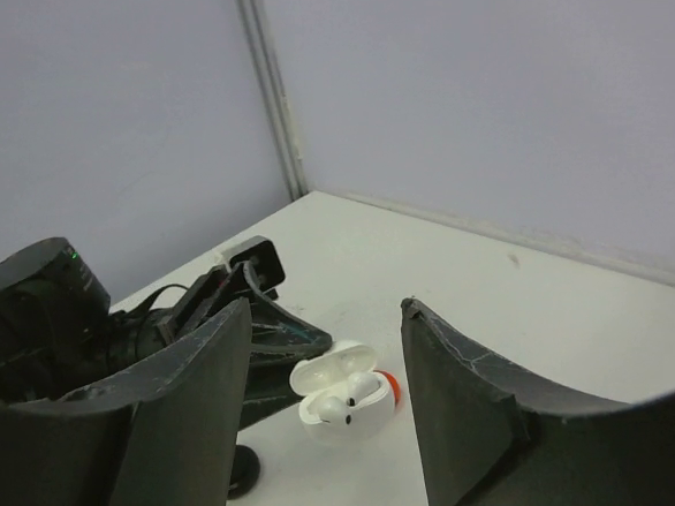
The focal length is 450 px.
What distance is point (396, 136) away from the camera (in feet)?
2.244

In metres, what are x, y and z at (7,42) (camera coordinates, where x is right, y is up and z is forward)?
(-0.422, 0.269, 0.565)

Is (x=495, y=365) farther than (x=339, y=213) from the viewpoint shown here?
No

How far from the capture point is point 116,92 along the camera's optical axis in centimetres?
66.6

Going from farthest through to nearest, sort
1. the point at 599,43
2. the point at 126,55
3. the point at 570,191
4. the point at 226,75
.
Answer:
the point at 226,75 > the point at 126,55 > the point at 570,191 > the point at 599,43

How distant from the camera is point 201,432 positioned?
0.280 ft

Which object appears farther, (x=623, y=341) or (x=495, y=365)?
(x=623, y=341)

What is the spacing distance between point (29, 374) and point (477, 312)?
0.434 metres

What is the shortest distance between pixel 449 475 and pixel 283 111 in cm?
82.6

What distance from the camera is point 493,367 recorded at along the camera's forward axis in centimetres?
8.9

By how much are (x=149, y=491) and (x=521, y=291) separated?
53.7cm

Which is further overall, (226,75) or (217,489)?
(226,75)

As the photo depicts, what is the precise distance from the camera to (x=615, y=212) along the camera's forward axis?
0.508 meters

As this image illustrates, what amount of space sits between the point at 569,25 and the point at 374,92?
28.6 cm

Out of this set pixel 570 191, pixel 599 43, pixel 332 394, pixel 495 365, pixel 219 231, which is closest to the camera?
pixel 495 365

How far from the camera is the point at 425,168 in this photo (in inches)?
26.69

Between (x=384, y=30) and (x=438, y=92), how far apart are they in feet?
0.371

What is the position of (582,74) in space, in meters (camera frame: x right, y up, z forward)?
(0.251, 0.183, 0.461)

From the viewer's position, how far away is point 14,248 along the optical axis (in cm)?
63.3

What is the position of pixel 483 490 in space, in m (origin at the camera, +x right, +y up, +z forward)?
(0.023, -0.038, 0.071)

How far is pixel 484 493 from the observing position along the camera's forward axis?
71mm

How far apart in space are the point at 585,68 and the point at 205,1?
1.873 feet

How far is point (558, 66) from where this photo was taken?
0.473m
